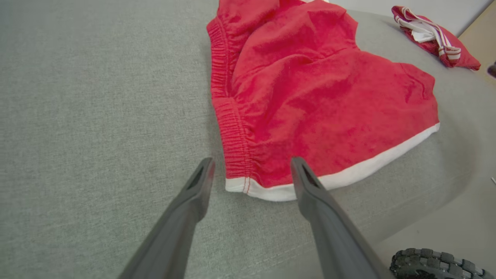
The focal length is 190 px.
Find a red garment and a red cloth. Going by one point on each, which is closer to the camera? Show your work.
Red garment: pixel (316, 101), depth ≈ 19.1 cm
Red cloth: pixel (445, 47), depth ≈ 35.7 cm
Compare the depths: 19.1 < 35.7
Closer to the camera: red garment
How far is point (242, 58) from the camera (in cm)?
17.7
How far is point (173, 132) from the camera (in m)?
0.156
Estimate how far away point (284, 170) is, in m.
0.158
